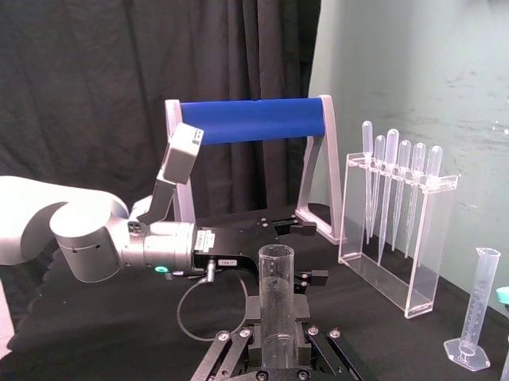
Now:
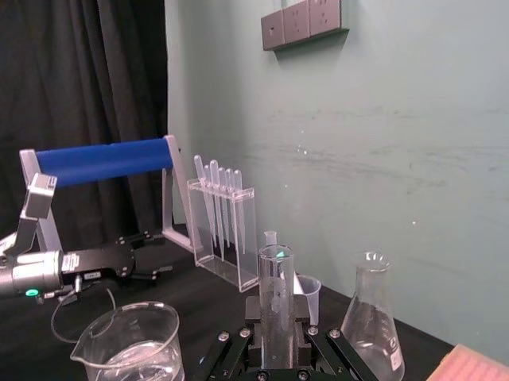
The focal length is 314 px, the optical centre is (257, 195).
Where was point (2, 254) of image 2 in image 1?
[136, 220]
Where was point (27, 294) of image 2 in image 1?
[156, 269]
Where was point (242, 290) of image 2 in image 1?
[408, 315]
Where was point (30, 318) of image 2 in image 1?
[158, 286]
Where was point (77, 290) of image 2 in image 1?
[209, 278]
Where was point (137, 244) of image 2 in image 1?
[282, 229]
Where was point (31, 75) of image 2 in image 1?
[183, 30]
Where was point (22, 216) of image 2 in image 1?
[160, 177]
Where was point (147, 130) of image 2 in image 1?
[291, 92]
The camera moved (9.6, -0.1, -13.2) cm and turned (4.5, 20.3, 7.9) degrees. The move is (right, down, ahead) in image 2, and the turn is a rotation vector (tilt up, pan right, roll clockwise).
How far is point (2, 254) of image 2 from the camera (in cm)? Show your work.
In image 1: (136, 220)
Lens distortion: small
With the camera's turn undone = (136, 220) rotated by (-4.5, -20.3, -7.9) degrees = (-14, 284)
Parallax in y = 284 - 254 = 30 px
Pixels from centre = 284 - 195 = 89 px
Depth = (focal length × move down - pixels from centre × move ahead) / parallax = (314 × (-0.1) - 89 × (-13.2)) / 30 = (-31.4 - (-1174.8)) / 30 = 1143.4 / 30 = 38.1 cm
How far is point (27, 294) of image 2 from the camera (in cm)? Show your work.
In image 1: (156, 269)
Lens distortion: small
With the camera's turn undone = (156, 269) rotated by (-4.5, -20.3, -7.9) degrees = (23, 339)
Parallax in y = 339 - 294 = 45 px
Pixels from centre = 339 - 195 = 144 px
Depth = (focal length × move down - pixels from centre × move ahead) / parallax = (314 × (-0.1) - 144 × (-13.2)) / 45 = (-31.4 - (-1900.8)) / 45 = 1869.4 / 45 = 41.5 cm
